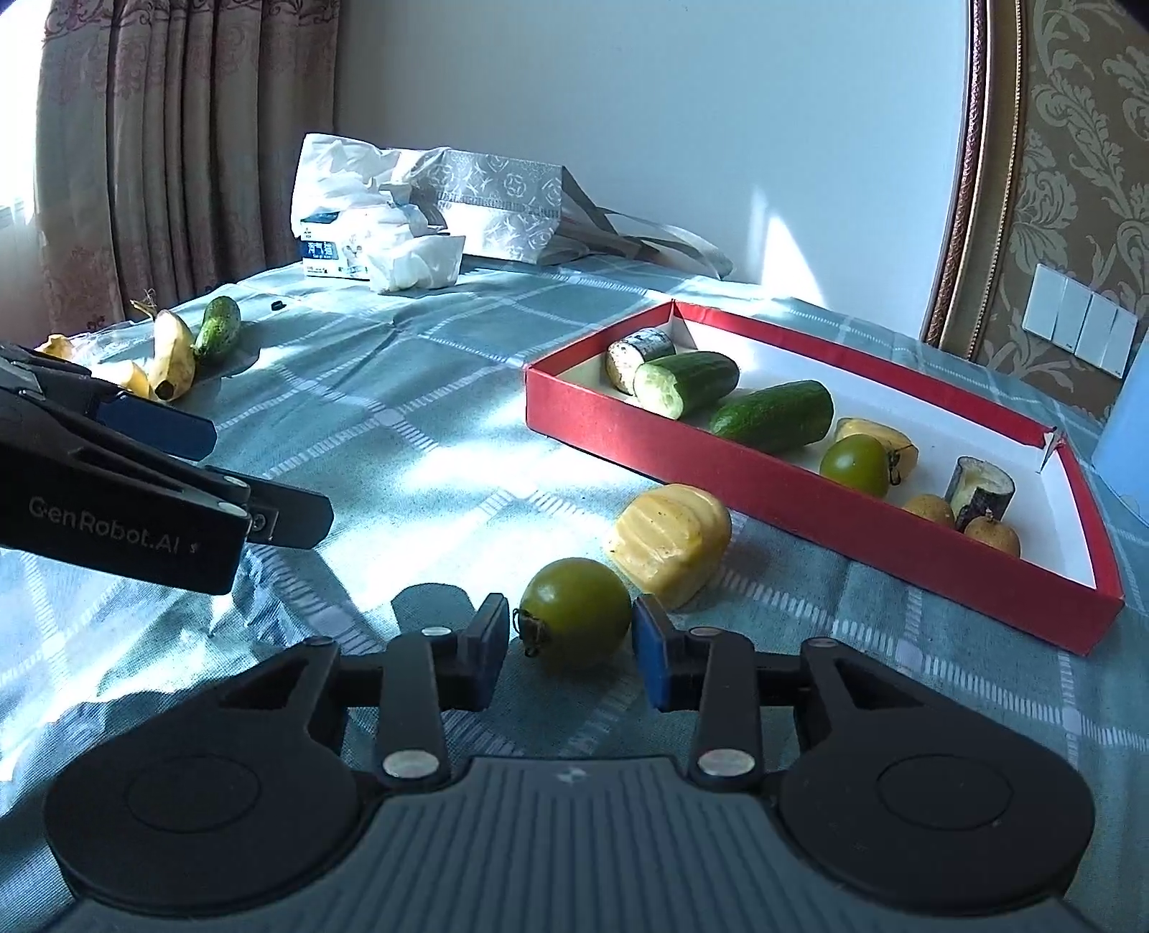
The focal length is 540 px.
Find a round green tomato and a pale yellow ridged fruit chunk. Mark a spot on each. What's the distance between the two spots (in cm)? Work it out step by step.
Round green tomato: at (575, 612), depth ≈ 13.2 cm
Pale yellow ridged fruit chunk: at (672, 542), depth ≈ 18.2 cm
Difference in the image plane ≈ 3.6 cm
Depth difference = 18.2 - 13.2 = 5.0 cm
Straight-line distance = sqrt(difference in the image plane^2 + depth difference^2) = sqrt(3.6^2 + 5.0^2) = 6.2 cm
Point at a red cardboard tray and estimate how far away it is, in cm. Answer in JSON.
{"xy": [791, 496], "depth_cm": 21.0}
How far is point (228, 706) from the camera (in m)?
0.061
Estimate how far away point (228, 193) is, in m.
0.793
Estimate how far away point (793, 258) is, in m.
0.688
